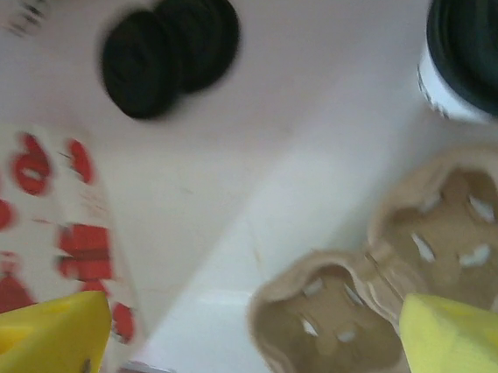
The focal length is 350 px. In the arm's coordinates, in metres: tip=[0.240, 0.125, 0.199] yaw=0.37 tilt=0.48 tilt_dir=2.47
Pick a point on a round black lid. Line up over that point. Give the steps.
Round black lid: pixel (480, 15)
Going straight down, the gripper lands at: (314, 217)
Gap right in the picture ~ 0.070 m
Gap up in the picture ~ 0.095 m
Picture right, in the arm's axes = (cos(yaw), sin(yaw)) = (cos(0.37), sin(0.37)) = (0.932, 0.362)
Picture up, in the arm's axes = (-sin(yaw), cos(yaw)) = (-0.362, 0.932)
Move = gap right * picture right + gap up * picture up = 0.070 * (0.932, 0.362) + 0.095 * (-0.362, 0.932) = (0.031, 0.114) m
New position = tip + move = (0.240, 0.125) + (0.031, 0.114) = (0.271, 0.239) m
Length of the move = sqrt(0.031**2 + 0.114**2) = 0.118 m
Already lined up (within 0.02 m)? 0.118 >= 0.02, so no
